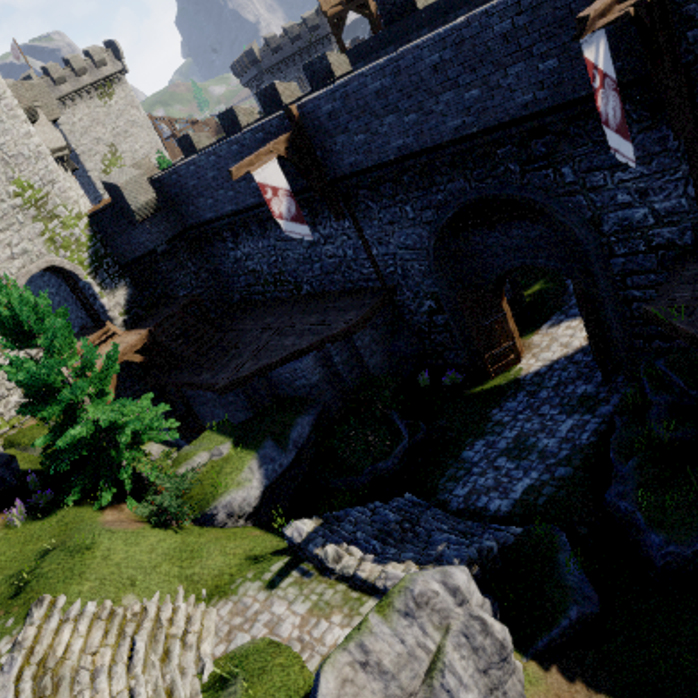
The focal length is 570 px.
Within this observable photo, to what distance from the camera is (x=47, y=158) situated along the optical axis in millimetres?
22203

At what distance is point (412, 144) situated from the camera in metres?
16.8

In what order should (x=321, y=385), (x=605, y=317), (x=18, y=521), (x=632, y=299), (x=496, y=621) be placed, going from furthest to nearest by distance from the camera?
(x=321, y=385) > (x=605, y=317) > (x=632, y=299) > (x=18, y=521) > (x=496, y=621)

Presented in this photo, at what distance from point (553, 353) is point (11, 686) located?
1819 cm

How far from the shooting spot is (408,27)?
1859 centimetres

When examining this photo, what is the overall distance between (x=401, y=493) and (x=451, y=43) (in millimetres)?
11898

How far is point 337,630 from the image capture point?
1098 cm

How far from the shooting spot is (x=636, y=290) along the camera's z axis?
16.5 metres

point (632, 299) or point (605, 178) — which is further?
point (632, 299)

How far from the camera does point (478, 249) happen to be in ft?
64.1

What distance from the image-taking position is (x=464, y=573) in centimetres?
1103

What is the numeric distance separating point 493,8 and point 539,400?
11.1 metres

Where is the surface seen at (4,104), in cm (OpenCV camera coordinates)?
(-1369, -975, 2092)

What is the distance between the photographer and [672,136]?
13862 millimetres

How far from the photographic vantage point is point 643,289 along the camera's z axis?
1636 centimetres

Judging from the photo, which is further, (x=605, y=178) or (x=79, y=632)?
(x=605, y=178)

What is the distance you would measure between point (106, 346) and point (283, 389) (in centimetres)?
883

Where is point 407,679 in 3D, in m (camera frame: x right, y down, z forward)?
(0.88, 5.39, 9.62)

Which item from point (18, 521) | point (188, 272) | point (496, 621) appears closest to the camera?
point (496, 621)

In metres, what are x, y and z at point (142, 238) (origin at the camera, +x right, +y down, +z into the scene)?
(-9.24, -4.92, 24.31)

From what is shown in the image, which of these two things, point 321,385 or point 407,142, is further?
point 321,385

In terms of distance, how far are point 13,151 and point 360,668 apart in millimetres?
22264

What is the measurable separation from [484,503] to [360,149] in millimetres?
10834
